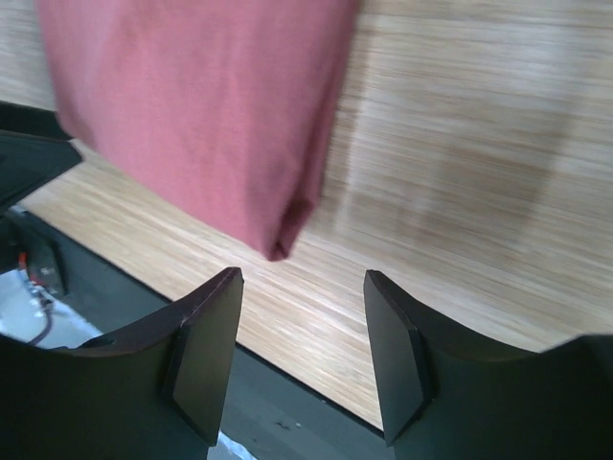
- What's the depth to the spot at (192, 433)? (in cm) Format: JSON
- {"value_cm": 8.7}
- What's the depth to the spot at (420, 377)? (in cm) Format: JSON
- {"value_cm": 7.4}
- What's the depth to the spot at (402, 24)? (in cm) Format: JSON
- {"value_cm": 12.5}
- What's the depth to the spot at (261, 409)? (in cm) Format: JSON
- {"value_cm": 27.4}
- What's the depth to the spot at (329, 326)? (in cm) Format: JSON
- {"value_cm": 20.2}
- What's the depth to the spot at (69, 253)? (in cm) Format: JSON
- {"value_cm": 37.1}
